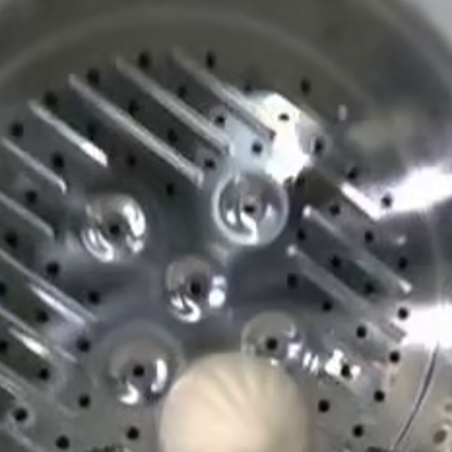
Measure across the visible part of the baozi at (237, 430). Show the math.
Actual size ≈ 7.9 cm
Opposite edges: (157, 447), (311, 416)
Size in the image = √((311 - 157)² + (447 - 416)²) = 157 px
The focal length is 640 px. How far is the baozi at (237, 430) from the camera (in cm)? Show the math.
Distance = focal length × actual size / size in the image = 640 × 7.9 / 157 = 32.2 cm
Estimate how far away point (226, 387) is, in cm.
30.9
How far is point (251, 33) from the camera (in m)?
0.34
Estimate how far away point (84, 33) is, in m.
0.31
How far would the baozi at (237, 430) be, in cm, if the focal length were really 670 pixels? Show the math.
Distance = focal length × actual size / size in the image = 670 × 7.9 / 157 = 33.7 cm
